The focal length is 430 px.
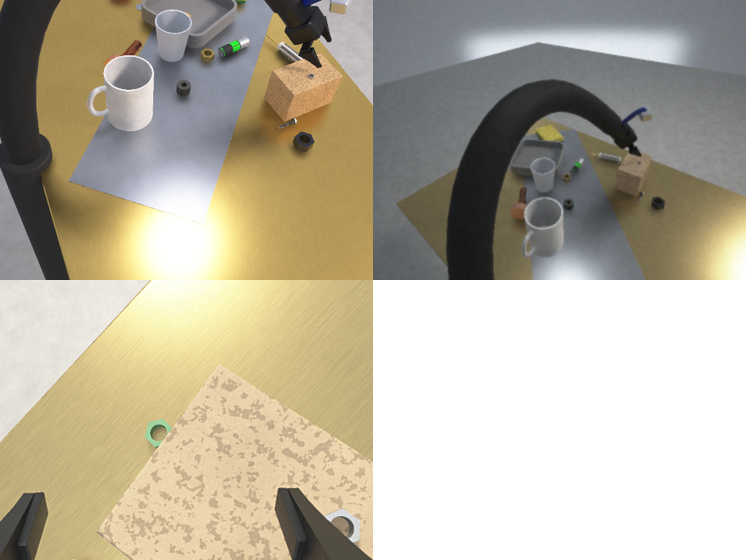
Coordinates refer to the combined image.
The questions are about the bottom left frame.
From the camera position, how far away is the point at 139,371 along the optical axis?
231 millimetres

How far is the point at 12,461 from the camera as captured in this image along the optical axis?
227 mm

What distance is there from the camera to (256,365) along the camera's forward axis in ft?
0.743

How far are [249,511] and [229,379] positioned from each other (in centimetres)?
4.3

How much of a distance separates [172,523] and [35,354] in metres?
1.161

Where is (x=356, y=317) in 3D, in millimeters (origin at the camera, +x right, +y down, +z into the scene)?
(85, -51, 227)

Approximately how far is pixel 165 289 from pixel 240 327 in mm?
47

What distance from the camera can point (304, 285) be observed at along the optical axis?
9.20 inches

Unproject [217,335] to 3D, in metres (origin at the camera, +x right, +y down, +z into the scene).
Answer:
(0.016, -0.044, 0.232)

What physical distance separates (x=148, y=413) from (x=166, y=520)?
0.317 feet

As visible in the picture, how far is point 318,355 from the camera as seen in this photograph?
22.5 centimetres

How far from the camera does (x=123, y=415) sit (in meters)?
0.227

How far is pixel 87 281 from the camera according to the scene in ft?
4.043

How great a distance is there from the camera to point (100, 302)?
121.4cm
